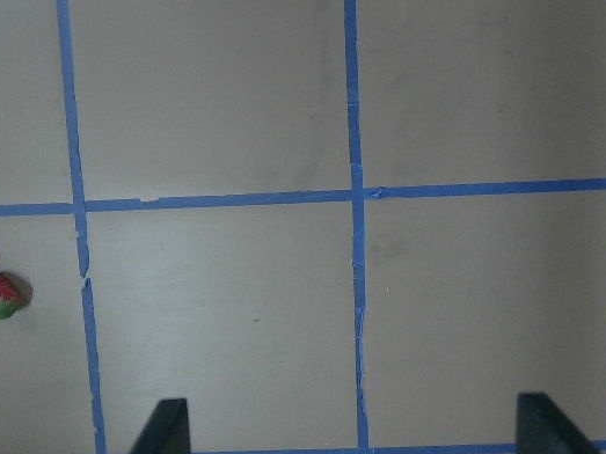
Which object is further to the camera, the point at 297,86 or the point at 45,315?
the point at 45,315

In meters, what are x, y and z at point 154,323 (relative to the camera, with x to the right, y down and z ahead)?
(-0.133, 0.087, 0.487)

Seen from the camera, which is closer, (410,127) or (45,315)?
(410,127)

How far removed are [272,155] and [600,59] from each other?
28.6 centimetres

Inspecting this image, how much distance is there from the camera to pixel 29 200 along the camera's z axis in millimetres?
474

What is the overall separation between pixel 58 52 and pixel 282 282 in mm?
274

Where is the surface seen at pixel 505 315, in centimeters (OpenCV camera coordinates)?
(18.0, 7.8, 47.6)

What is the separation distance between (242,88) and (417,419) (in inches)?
13.15

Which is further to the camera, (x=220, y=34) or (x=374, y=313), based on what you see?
(x=374, y=313)

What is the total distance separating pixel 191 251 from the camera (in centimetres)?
47.6

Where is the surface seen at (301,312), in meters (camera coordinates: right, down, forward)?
(-0.001, 0.076, 0.481)

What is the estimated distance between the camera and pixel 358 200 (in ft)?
1.528

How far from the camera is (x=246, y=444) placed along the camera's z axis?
0.501 meters

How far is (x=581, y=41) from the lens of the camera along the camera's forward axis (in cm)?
44.1

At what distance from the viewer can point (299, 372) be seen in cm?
48.9

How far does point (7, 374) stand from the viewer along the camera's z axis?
0.497 meters

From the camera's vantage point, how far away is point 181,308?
0.484 meters

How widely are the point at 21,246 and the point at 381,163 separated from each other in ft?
1.070

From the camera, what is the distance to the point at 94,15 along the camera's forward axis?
17.71 inches

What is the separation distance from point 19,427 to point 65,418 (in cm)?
4.5

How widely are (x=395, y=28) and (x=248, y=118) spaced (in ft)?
0.474
